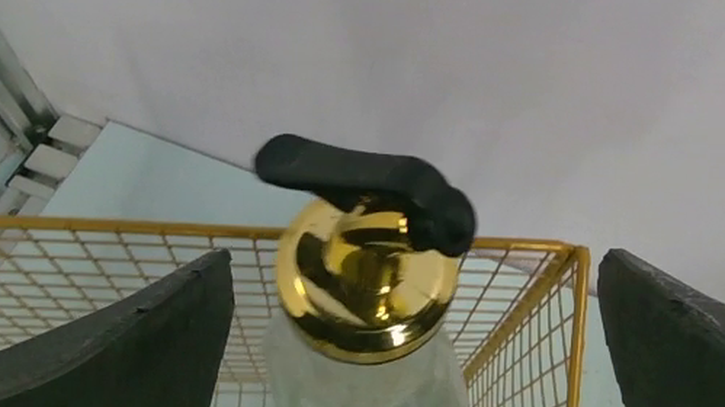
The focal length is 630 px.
What lateral correction lines the TCP up with the bottle in m? Reply in plain English.
Answer:
0.011 metres to the left, approximately.
